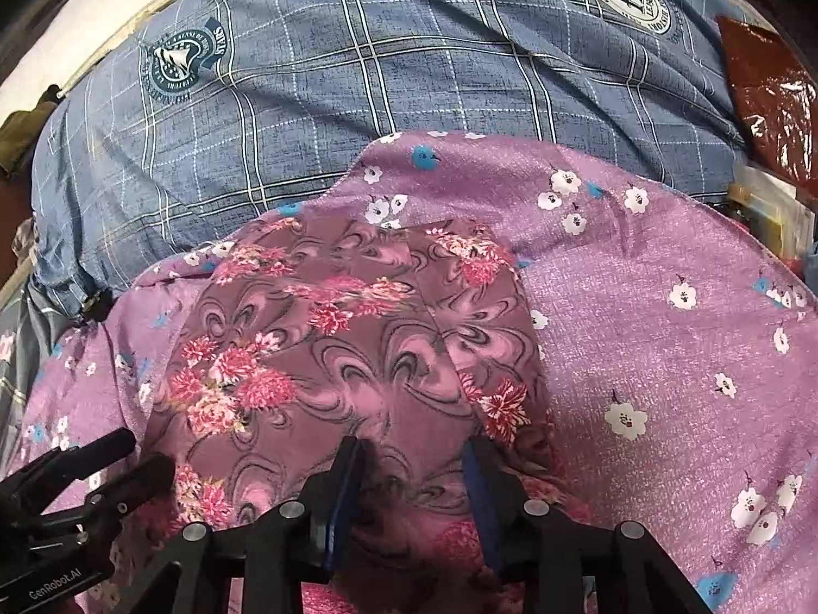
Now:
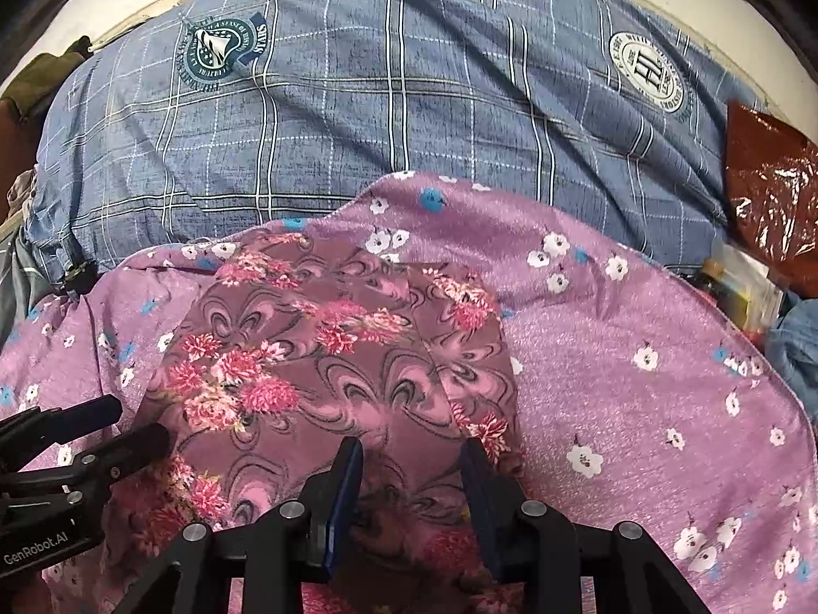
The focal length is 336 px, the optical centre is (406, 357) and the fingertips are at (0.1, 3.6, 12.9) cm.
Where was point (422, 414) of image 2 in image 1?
[426, 390]
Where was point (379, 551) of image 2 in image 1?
[383, 550]
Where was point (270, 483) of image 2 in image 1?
[269, 483]
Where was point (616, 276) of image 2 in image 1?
[637, 208]
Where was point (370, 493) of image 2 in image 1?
[371, 488]
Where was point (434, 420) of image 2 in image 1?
[440, 396]
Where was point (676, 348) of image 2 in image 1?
[714, 281]
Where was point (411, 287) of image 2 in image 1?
[413, 250]
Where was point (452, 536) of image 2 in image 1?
[465, 527]
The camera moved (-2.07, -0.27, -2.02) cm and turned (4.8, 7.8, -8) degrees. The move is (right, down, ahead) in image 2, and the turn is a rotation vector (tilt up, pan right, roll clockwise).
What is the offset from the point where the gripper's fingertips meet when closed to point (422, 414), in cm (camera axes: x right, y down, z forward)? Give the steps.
Same point in image 1: (426, 390)
Lens distortion: small
Without the rotation = (426, 390) rotated by (-4.8, -7.8, 8) degrees = (373, 418)
Parallax in x = 373 - 422 = -49 px
Pixels from centre = 373 - 406 = -33 px
Depth = (focal length · move right - pixels from centre · move ahead) / parallax = (336 · (-2.07) - (-33) · (-2.02)) / (-49) = (-695.52 - 66.66) / (-49) = -762.18 / (-49) = 15.6 cm
Right of the camera = (x - centre x) · depth / focal length = (422 - 406) · 15.6 / 336 = 0.7 cm
Down from the camera = (y - centre y) · depth / focal length = (414 - 357) · 15.6 / 336 = 2.6 cm
Offset = (right, down, depth) - fingertips = (0.7, 2.6, 15.6) - (0.1, 3.6, 12.9) = (0.6, -1.0, 2.7) cm
Would closing now pinch that exact spot? no
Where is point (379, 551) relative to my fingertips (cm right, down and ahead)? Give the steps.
Same point in image 1: (383, 550)
Lens distortion: significant, but it mostly cancels in the depth
Without the rotation = (383, 550) rotated by (-4.8, -7.8, 8) degrees = (303, 586)
Parallax in x = 303 - 379 = -76 px
Pixels from centre = 303 - 406 = -103 px
Depth = (focal length · move right - pixels from centre · move ahead) / parallax = (336 · (-2.07) - (-103) · (-2.02)) / (-76) = (-695.52 - 208.06) / (-76) = -903.58 / (-76) = 11.9 cm
Right of the camera ≈ -1.1 cm
Down from the camera ≈ 7.8 cm
Offset = (right, down, depth) - fingertips = (-1.1, 7.8, 11.9) - (0.1, 3.6, 12.9) = (-1.2, 4.2, -1.0) cm
Would closing now pinch that exact spot? no
